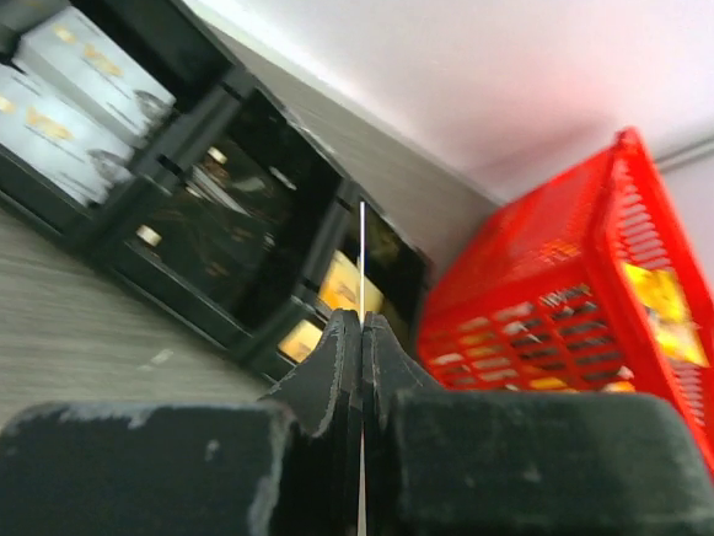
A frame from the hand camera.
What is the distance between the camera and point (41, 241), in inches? About 11.7 in.
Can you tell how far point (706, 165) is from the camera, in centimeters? About 75.1 cm.
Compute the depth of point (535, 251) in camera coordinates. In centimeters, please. About 45.7 cm.
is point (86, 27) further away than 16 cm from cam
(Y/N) Y.
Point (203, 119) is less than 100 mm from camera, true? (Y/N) N.
